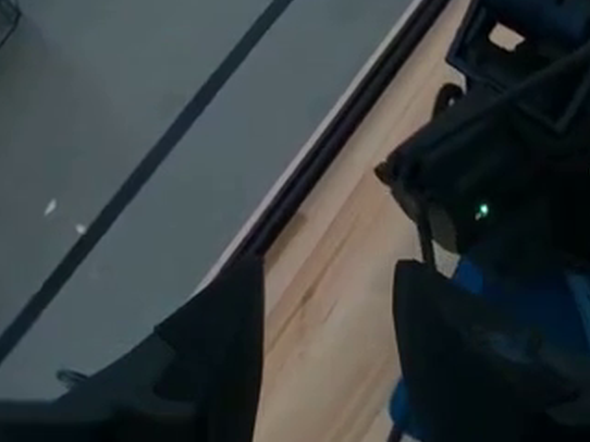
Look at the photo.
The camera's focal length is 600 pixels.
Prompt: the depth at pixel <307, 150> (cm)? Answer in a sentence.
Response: The z-distance from the camera to pixel <307, 150> is 63.0 centimeters.

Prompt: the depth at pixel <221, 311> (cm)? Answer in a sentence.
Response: The z-distance from the camera to pixel <221, 311> is 8.2 centimeters.

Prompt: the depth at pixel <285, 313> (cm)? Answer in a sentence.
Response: The z-distance from the camera to pixel <285, 313> is 57.4 centimeters.

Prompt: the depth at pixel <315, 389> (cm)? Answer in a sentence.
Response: The z-distance from the camera to pixel <315, 389> is 53.4 centimeters.

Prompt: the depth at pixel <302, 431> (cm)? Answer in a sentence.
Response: The z-distance from the camera to pixel <302, 431> is 52.2 centimeters.

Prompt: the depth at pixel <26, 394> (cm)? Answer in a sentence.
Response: The z-distance from the camera to pixel <26, 394> is 172.4 centimeters.

